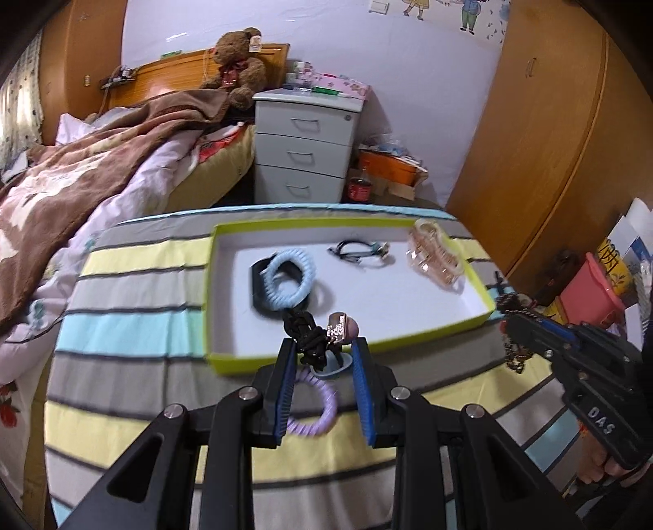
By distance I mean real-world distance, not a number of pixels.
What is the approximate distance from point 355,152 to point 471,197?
0.610 metres

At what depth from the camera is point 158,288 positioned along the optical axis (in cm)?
21.6

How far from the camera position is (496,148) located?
772mm

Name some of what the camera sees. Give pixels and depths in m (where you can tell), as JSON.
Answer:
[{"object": "pink charm", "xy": [342, 329], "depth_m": 0.122}, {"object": "pale blue coil tie", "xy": [288, 277]}, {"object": "striped cloth", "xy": [135, 330], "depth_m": 0.180}, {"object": "black braided cord", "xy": [304, 332]}, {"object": "thin black cord bracelet", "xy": [358, 251]}]

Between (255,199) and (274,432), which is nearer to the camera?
(274,432)

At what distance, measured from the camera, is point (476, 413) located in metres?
0.061

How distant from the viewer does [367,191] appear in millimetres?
1073

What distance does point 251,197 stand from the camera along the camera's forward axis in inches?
44.33

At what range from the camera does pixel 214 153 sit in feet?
2.394

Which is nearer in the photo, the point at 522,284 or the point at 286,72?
the point at 522,284

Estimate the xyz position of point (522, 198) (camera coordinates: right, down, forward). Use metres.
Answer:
(0.657, -0.270, 0.599)

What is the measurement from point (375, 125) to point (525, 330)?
4.383 feet

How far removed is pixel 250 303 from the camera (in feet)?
0.725

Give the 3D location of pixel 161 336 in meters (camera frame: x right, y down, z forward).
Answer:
(-0.141, 0.049, 0.184)

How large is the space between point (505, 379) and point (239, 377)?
263 mm

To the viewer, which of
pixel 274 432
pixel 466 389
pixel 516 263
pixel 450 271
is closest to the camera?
pixel 274 432

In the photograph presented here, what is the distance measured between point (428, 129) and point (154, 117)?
134.0cm

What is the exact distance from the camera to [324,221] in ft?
0.907
